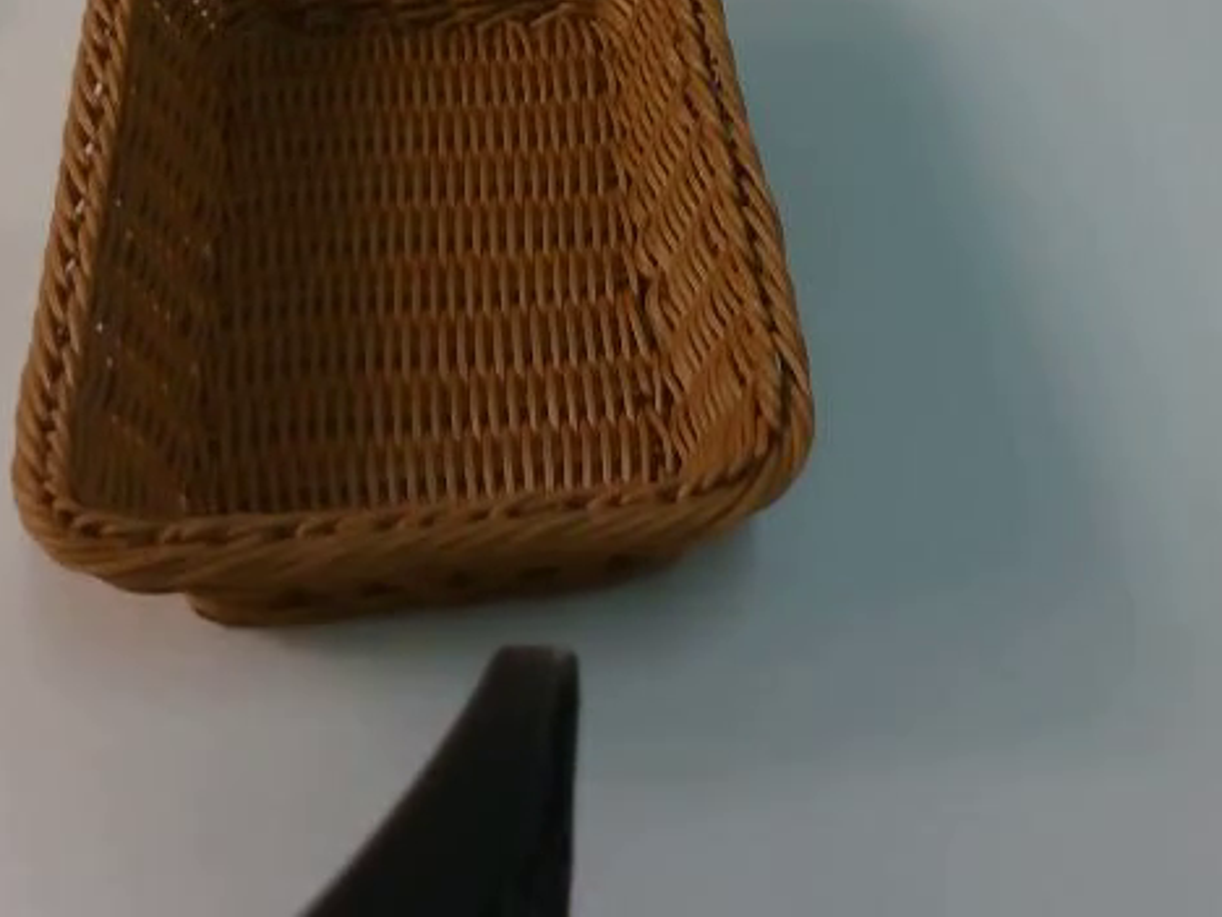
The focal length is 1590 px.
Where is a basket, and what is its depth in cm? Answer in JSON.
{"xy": [416, 317], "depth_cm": 49.6}
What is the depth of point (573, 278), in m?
0.51
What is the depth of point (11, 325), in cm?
49.8
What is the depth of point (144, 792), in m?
0.40
